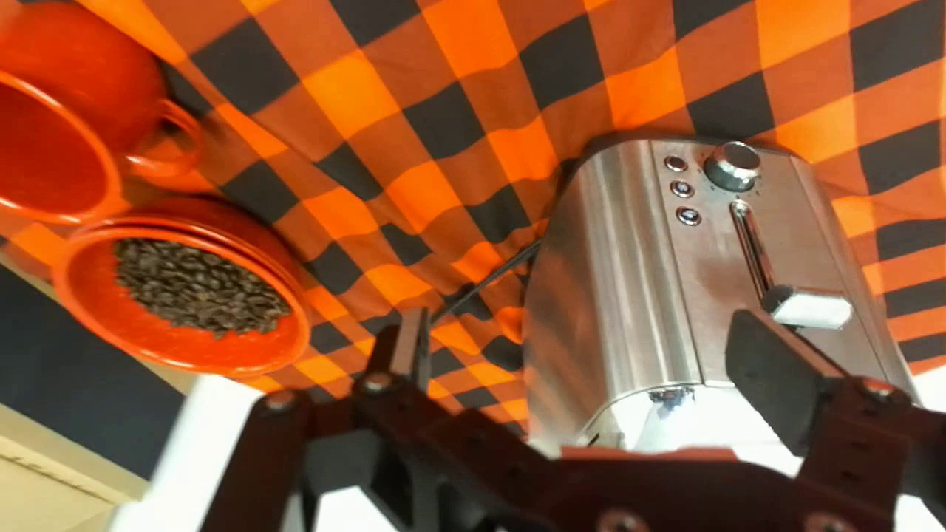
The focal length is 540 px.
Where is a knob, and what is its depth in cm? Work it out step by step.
Location: (734, 165)
Opposite edges: (709, 154), (757, 178)
Size in pixels = sqrt((757 - 709)^2 + (178 - 154)^2) = 54 px
Real size: about 2.5 cm
Depth = focal length * real size / size in pixels = 540 * 2.5 / 54 = 25.0 cm
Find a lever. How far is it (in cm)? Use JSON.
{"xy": [810, 307], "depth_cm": 21.7}
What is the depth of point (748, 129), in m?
0.306
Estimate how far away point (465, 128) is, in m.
0.310
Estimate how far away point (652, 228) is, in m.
0.252
